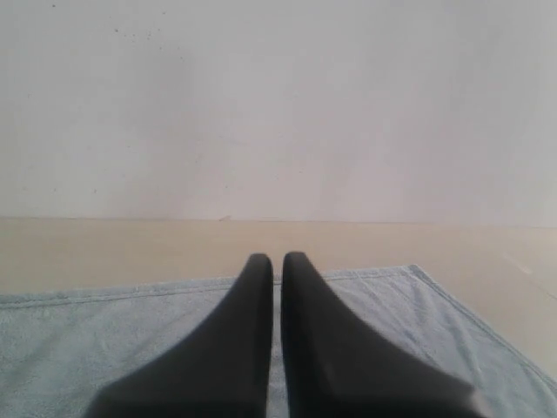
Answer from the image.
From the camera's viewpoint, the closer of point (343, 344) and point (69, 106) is point (343, 344).
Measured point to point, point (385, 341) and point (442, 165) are 88.4 centimetres apart.
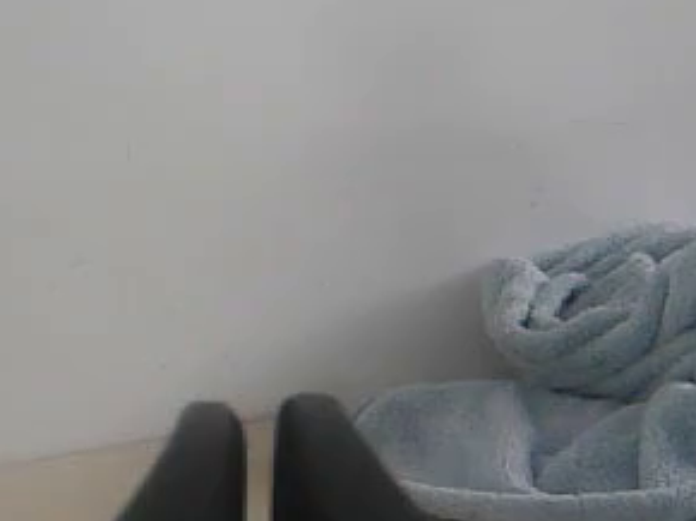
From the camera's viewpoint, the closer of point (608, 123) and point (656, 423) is point (656, 423).
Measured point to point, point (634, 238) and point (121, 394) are 32.0 centimetres apart.
